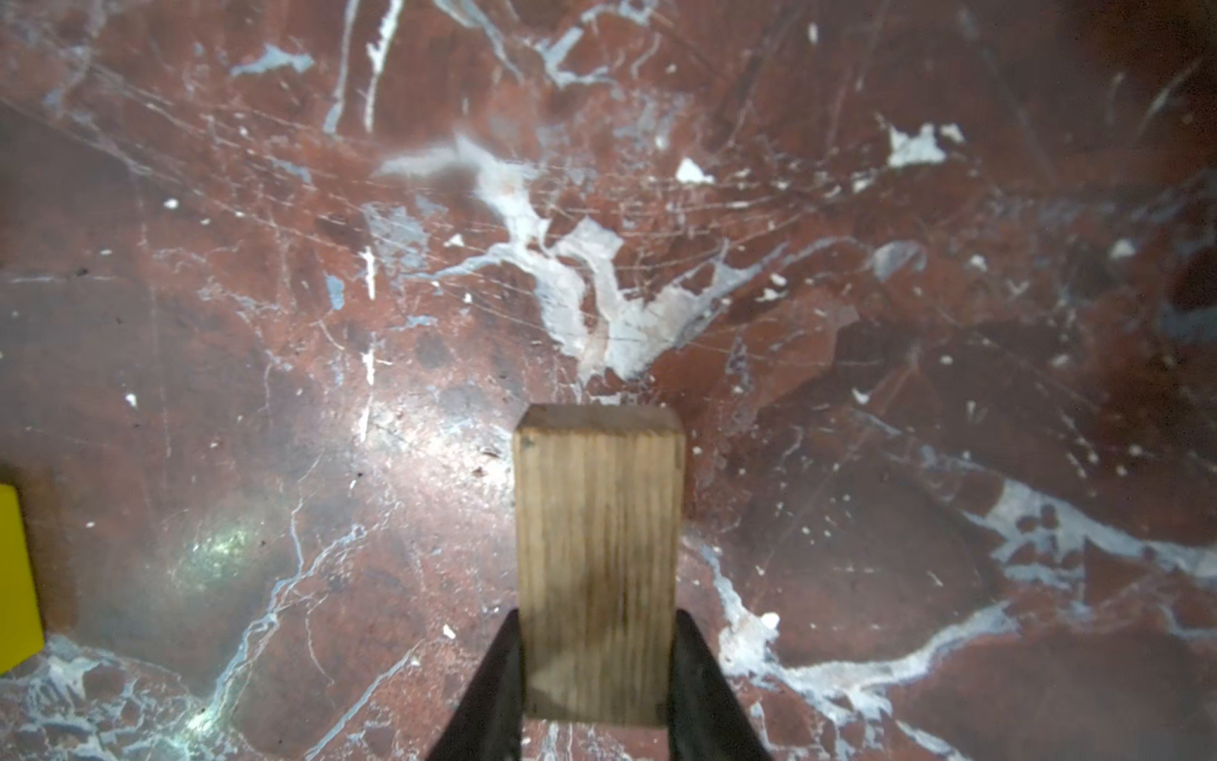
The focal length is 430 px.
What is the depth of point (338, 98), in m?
0.107
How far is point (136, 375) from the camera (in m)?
0.130
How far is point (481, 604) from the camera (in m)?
0.135
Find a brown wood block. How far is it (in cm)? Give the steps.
Position in the image: (598, 458)
Endpoints: (518, 559), (675, 567)
Size in pixels = √((675 − 518)² + (567 − 559)²) = 157 px
Physical size ≈ 2.9 cm
Depth = focal length × physical size ÷ size in pixels = 430 × 2.9 ÷ 157 = 7.9 cm
